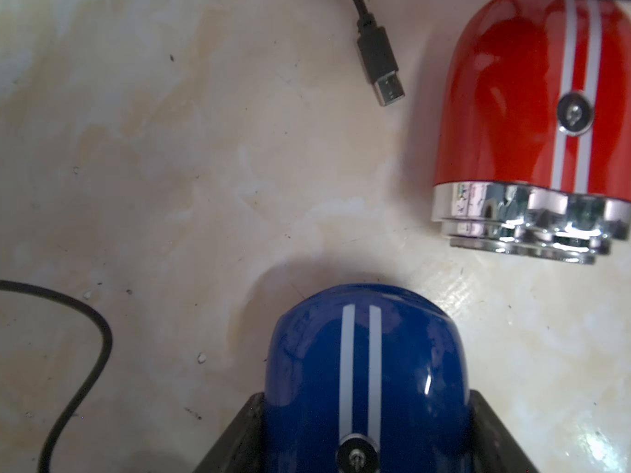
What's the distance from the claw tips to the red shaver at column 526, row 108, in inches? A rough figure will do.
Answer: Approximately 4in.
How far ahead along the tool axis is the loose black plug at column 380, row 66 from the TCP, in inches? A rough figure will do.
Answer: Approximately 2in.
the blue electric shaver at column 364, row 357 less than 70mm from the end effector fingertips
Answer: Yes.
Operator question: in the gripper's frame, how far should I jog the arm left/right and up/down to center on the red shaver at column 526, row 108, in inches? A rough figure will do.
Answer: Right by 2in, then up by 3in.
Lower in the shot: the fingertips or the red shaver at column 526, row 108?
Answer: The fingertips.
